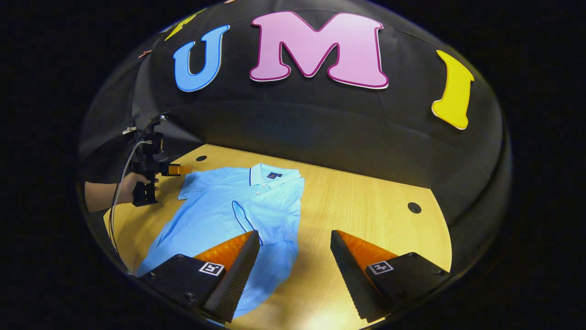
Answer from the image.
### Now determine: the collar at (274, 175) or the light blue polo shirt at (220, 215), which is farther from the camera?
The collar is farther.

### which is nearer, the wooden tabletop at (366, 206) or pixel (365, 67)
Pixel (365, 67) is closer.

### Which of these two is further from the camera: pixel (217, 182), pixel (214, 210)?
It's pixel (217, 182).

